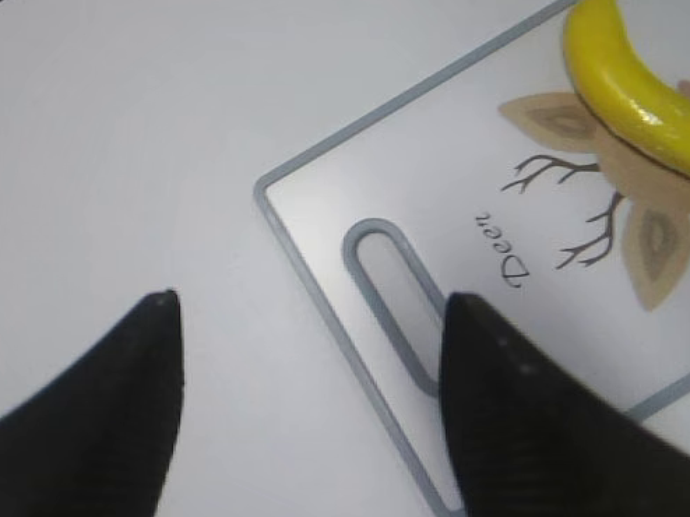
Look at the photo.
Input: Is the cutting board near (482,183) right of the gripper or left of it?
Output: My answer: right.
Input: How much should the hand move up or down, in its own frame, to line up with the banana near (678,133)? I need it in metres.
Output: The TCP, moving up or down in gripper coordinates to center on the banana near (678,133), needs to go 0.043 metres down.
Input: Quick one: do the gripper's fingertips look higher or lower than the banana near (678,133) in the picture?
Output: The gripper's fingertips are lower in the picture.
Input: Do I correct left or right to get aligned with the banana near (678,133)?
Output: For the banana near (678,133), it's right.
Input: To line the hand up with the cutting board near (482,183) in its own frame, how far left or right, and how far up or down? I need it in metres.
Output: Move the gripper 0.107 metres to the right and 0.084 metres down.
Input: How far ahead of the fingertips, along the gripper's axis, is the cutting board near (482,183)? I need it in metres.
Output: Approx. 0.281 metres.
